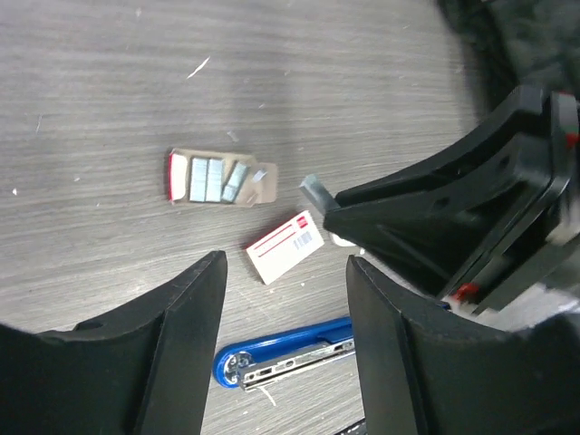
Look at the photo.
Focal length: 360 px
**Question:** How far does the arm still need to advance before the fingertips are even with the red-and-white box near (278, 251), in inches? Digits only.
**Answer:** 3.8

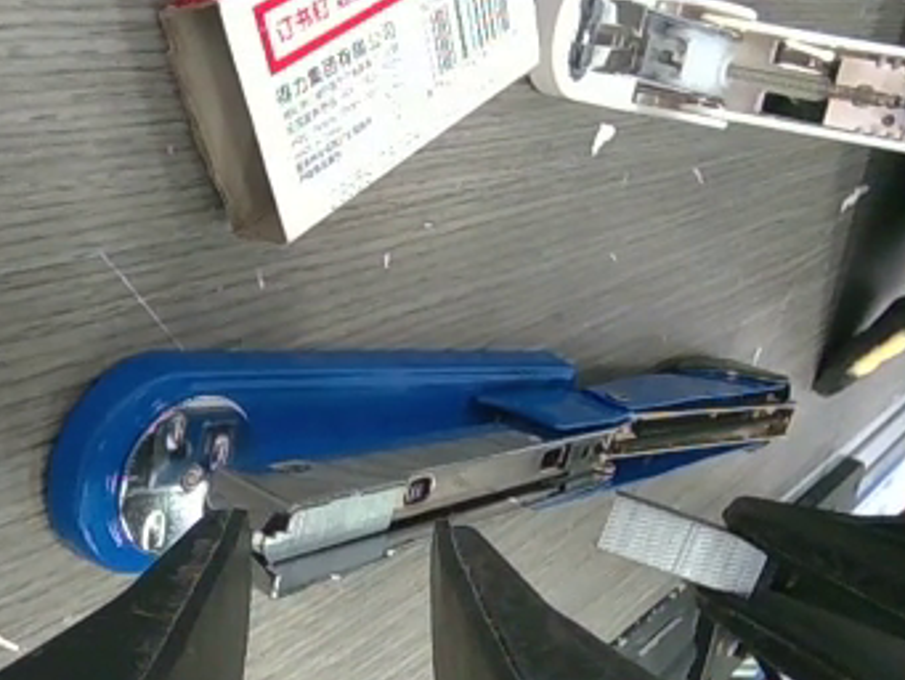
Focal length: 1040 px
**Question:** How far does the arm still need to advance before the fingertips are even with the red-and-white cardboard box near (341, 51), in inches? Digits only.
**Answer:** 2.3

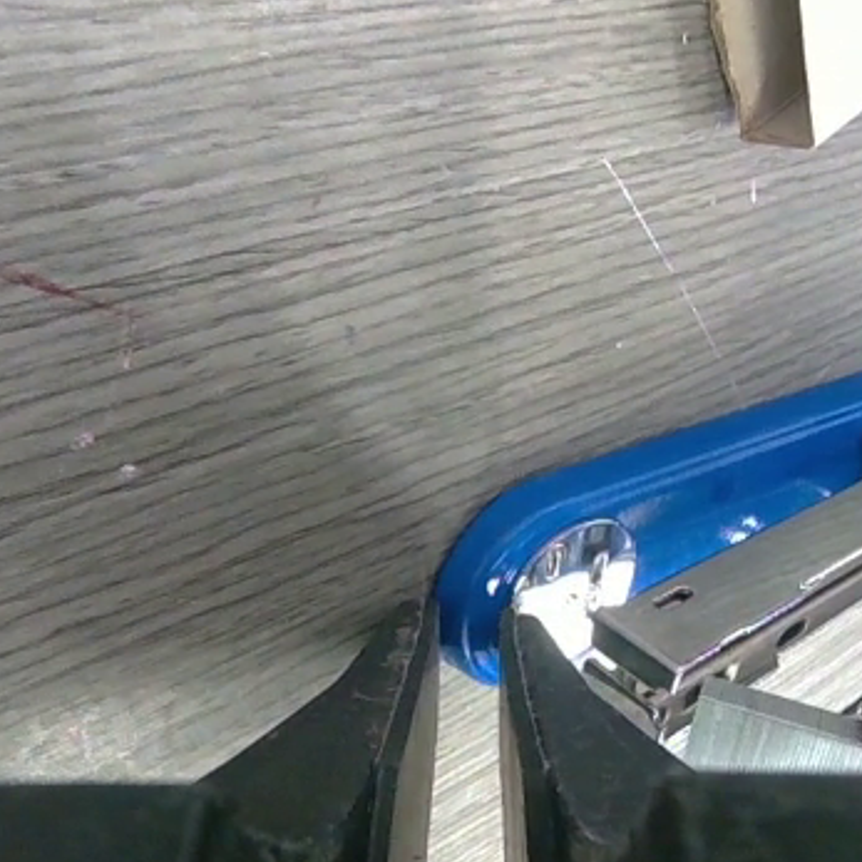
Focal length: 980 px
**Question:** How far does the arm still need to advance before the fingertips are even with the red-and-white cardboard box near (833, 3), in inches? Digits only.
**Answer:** 1.7

